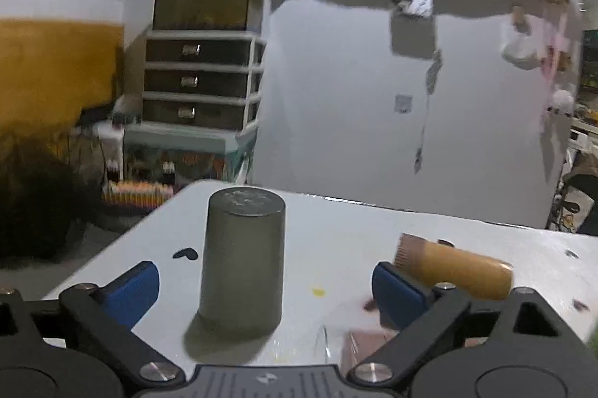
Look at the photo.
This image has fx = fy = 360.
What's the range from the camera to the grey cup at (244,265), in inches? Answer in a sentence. The z-distance from the camera to the grey cup at (244,265) is 10.5 inches.
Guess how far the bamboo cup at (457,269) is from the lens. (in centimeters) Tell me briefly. The depth of the bamboo cup at (457,269) is 28.0 centimeters.
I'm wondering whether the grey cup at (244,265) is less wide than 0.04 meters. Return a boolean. False
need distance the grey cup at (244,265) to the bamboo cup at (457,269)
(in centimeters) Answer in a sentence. The distance separating the grey cup at (244,265) and the bamboo cup at (457,269) is roughly 18.5 centimeters.
